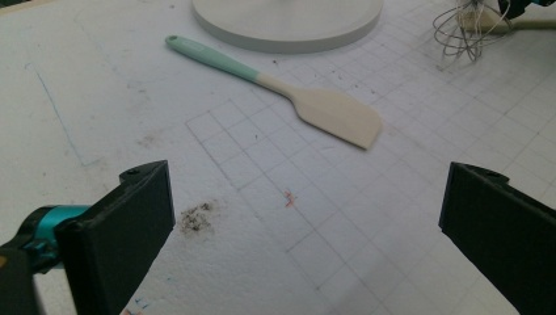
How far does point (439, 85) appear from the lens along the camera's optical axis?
0.771 feet

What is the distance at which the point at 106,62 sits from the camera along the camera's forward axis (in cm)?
25.2

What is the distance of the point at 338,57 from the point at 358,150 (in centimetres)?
10.8

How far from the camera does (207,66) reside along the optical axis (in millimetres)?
249

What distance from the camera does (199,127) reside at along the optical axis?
8.07 inches

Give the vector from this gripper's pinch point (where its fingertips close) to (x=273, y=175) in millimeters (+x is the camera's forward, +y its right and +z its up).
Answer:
(67, -13, -4)

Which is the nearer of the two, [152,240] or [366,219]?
[152,240]

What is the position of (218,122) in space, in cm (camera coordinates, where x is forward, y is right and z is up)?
(20.8, -4.4, 2.5)

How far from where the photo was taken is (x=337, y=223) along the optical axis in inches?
6.36

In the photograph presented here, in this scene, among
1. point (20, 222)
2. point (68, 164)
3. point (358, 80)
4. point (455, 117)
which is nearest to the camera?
point (20, 222)

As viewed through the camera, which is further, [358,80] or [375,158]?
[358,80]

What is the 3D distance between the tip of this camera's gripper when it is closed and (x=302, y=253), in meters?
0.058

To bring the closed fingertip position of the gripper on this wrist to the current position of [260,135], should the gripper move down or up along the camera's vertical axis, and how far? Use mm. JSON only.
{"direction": "up", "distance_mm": 22}

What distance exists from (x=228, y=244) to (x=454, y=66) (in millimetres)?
244

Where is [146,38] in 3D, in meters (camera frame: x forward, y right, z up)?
(0.275, -0.128, 0.115)

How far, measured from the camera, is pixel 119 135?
0.200m

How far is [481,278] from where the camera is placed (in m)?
0.144

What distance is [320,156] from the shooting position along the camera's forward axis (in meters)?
0.190

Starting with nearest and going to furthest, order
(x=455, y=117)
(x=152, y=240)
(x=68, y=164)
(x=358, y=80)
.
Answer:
(x=152, y=240) < (x=68, y=164) < (x=455, y=117) < (x=358, y=80)

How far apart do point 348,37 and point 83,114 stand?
232 millimetres

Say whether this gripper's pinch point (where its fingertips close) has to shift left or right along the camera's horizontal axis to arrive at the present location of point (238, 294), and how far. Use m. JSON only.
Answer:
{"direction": "left", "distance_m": 0.029}

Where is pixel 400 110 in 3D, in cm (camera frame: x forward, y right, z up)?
(21.7, 9.3, 3.5)

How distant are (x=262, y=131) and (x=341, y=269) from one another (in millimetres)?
104

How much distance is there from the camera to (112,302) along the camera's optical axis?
61mm

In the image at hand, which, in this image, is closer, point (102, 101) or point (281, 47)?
point (102, 101)

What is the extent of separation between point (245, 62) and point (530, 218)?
0.748 ft

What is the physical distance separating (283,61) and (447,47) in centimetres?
15.8
